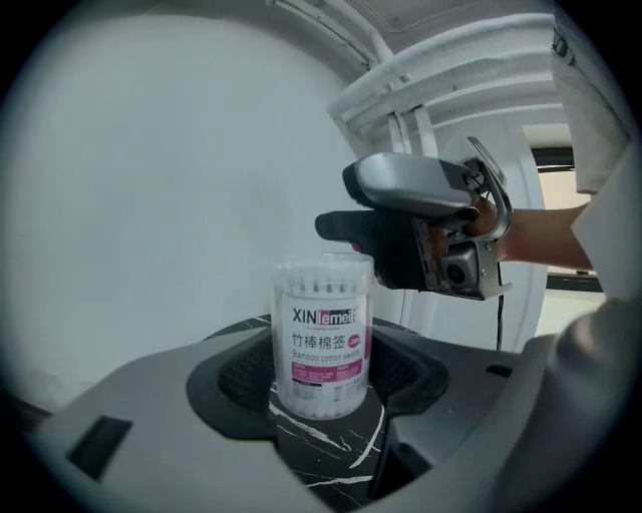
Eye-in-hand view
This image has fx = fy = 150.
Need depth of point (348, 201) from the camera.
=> around 1076 millimeters
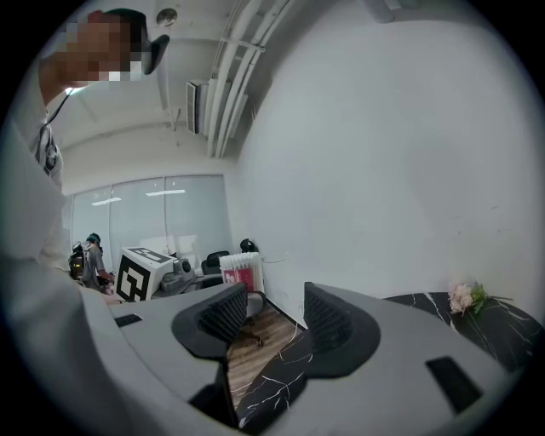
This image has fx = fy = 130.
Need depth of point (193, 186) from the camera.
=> around 2229 millimeters
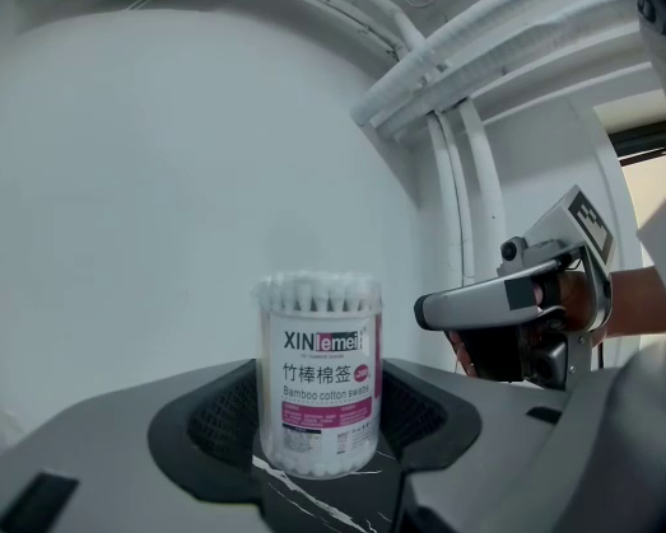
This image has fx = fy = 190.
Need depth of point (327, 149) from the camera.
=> around 923 millimeters
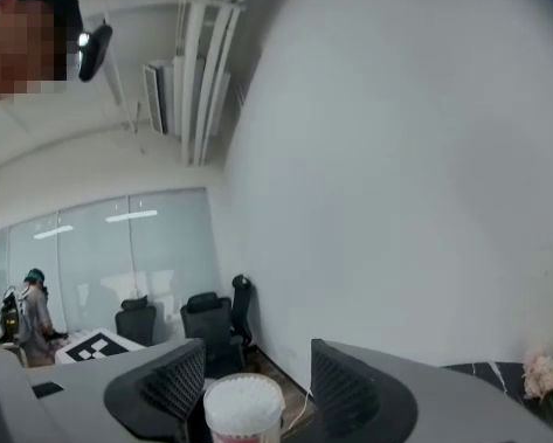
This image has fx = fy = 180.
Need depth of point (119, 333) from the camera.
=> around 1310 millimeters
